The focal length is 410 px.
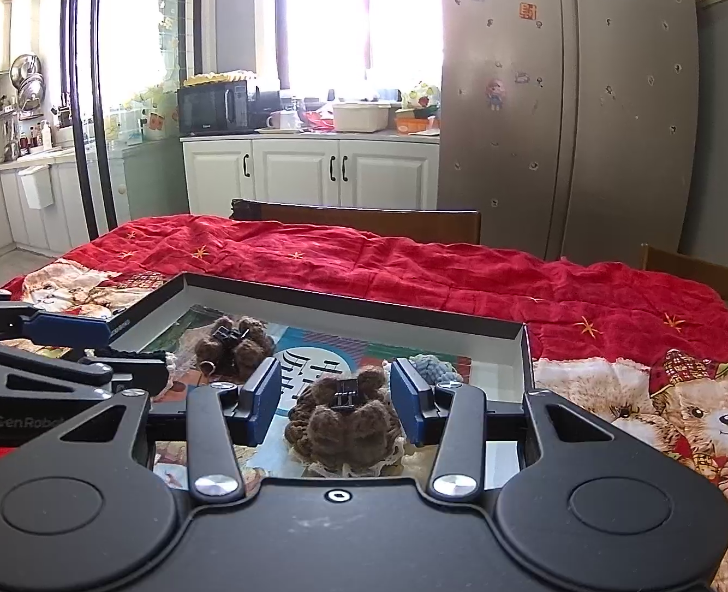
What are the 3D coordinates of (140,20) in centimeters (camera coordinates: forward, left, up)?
(156.3, 118.7, 146.9)

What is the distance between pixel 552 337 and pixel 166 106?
2284 mm

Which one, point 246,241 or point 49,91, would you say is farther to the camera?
point 49,91

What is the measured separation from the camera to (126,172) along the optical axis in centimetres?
178.8

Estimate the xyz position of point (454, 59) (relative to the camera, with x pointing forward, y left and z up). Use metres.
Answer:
(1.098, -0.297, 0.731)

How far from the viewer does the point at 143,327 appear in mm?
325

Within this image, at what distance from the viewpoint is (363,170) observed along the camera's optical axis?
1721 mm

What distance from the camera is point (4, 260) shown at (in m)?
2.406

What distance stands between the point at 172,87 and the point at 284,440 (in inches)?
91.34

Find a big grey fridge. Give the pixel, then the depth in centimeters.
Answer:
[567, 88], 103.1 centimeters

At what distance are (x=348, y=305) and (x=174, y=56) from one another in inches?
90.30

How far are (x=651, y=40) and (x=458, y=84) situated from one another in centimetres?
70.5

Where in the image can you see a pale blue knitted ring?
[433,364]

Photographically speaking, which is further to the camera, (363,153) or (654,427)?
(363,153)

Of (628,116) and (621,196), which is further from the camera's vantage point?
(621,196)

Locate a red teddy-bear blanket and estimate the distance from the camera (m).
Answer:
(395, 263), 0.489 m

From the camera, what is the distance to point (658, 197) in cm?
107.3

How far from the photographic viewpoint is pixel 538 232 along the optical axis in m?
1.265

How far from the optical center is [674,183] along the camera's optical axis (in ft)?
3.395

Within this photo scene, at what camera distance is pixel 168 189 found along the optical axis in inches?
81.86
